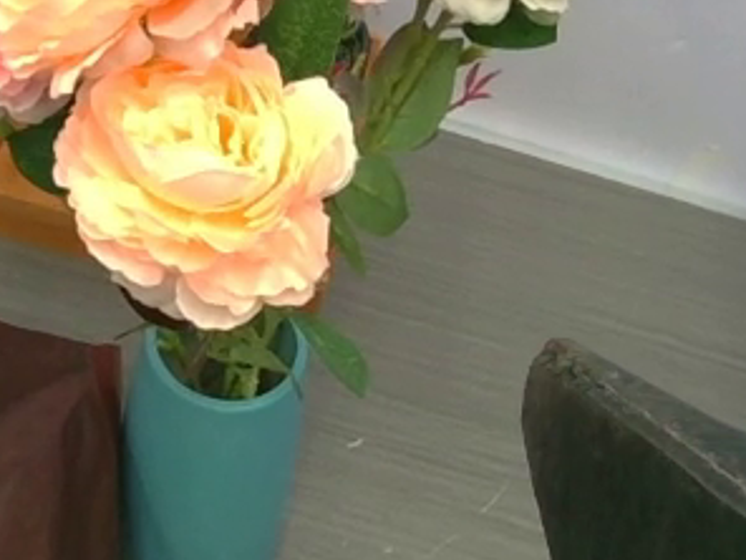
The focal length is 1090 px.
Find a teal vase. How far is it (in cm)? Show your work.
Position in the image: (207, 450)
Endpoints: (122, 465), (290, 482)
Apparent size = √((290 − 122)² + (482 − 465)²) = 169 px
True size ≈ 8.0 cm
Depth = focal length × true size / apparent size = 1090 × 8.0 / 169 = 51.6 cm
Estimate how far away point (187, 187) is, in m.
0.256
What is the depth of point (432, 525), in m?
0.663
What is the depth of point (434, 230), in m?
0.818
